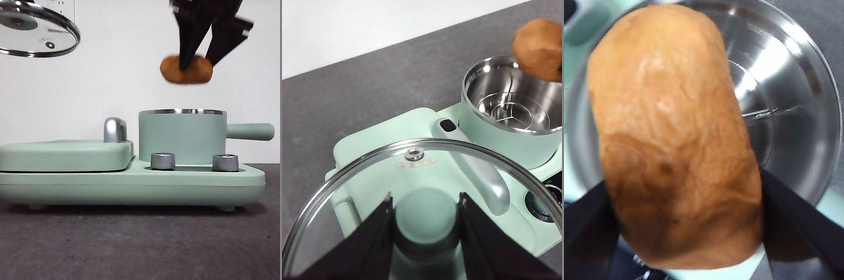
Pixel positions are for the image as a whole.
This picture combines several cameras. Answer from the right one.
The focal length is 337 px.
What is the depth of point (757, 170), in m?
0.10
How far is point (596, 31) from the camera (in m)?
0.25
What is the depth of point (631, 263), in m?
0.25
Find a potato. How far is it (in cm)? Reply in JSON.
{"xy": [671, 138], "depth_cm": 9.3}
